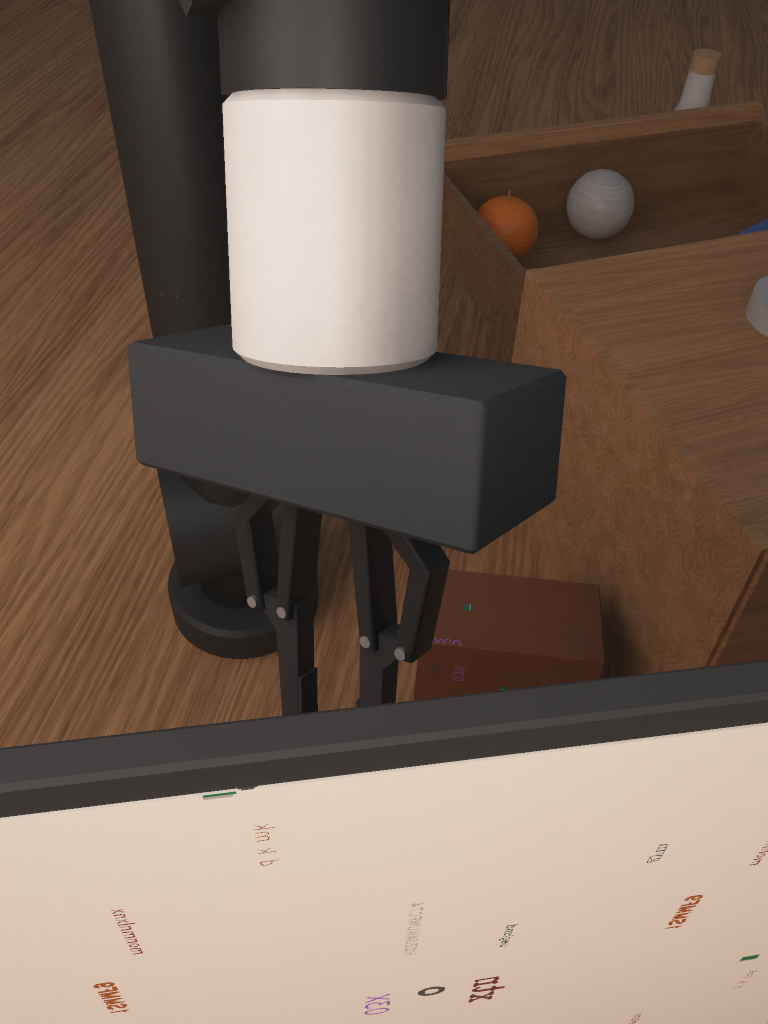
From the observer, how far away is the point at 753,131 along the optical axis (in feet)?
3.219

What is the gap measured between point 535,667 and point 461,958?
0.412 metres

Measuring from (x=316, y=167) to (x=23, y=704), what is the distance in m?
0.540

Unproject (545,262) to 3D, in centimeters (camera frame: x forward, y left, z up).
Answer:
(90.6, -16.0, 24.7)

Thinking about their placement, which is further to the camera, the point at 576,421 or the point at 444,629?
the point at 576,421

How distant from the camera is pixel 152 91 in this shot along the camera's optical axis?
1.565 feet

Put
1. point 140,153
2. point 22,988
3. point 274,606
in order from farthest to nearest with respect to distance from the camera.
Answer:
point 140,153, point 274,606, point 22,988

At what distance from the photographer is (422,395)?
0.261 metres

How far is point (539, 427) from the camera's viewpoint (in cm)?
28.3

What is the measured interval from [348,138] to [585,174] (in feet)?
2.391

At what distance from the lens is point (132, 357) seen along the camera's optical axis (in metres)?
0.324

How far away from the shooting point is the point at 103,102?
141.4 cm

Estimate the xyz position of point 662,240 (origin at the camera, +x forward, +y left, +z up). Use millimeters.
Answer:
(943, -287, 280)

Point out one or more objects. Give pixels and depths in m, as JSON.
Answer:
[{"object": "box", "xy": [511, 635], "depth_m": 0.634}]

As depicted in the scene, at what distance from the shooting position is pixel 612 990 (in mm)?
274

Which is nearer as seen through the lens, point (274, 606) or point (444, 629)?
point (274, 606)

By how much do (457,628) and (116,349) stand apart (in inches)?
21.33

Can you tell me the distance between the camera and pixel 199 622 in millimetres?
686
